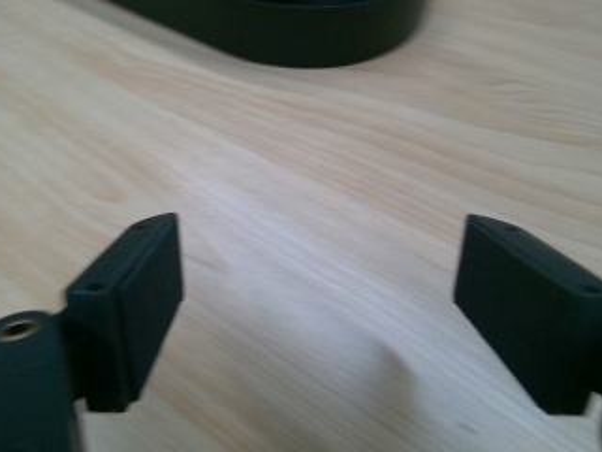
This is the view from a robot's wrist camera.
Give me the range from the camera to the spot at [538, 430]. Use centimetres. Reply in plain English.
About 11.4 cm from the camera.
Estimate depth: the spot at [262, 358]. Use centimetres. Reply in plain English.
Roughly 11.9 cm.
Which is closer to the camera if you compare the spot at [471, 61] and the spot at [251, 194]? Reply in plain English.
The spot at [251, 194] is in front.
